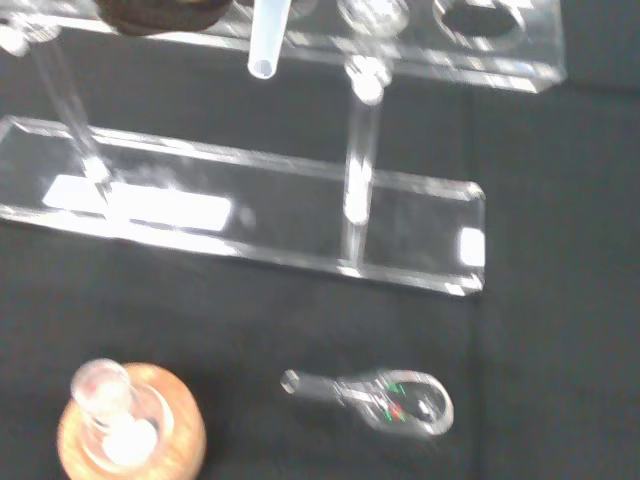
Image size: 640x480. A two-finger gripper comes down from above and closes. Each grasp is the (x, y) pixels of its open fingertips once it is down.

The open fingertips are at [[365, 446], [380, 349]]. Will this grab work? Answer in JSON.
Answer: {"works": true}

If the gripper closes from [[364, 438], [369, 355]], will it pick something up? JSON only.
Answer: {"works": true}

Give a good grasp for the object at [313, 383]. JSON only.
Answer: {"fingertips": [[370, 430], [373, 363]]}

